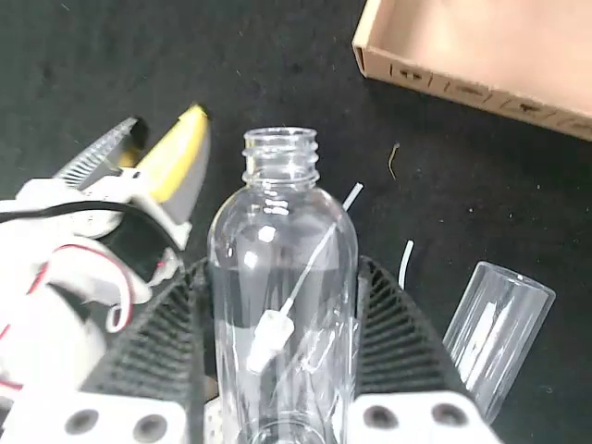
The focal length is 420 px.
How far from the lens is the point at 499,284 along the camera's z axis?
0.25 metres

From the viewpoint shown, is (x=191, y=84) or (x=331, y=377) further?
(x=191, y=84)

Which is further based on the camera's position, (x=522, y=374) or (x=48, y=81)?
(x=48, y=81)

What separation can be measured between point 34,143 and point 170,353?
0.30 meters

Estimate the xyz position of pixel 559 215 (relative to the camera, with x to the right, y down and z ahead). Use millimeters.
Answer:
(159, 0, 249)

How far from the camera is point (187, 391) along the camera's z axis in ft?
0.28

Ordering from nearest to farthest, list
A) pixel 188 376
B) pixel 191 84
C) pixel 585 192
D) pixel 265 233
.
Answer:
pixel 188 376, pixel 265 233, pixel 585 192, pixel 191 84

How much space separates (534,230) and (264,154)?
8.13 inches

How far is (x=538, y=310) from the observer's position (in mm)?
250

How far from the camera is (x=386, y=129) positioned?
0.874 ft

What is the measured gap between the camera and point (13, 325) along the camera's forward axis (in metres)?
0.15

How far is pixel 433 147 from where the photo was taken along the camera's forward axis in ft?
0.86

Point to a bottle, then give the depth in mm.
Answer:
(282,231), 116 mm

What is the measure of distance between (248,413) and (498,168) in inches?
8.24

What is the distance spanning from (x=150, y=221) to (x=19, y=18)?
0.820 feet

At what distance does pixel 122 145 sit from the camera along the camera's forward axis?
24.3cm

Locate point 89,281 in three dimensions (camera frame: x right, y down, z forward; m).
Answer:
(-0.079, 0.026, 0.167)

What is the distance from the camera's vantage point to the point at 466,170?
258 mm
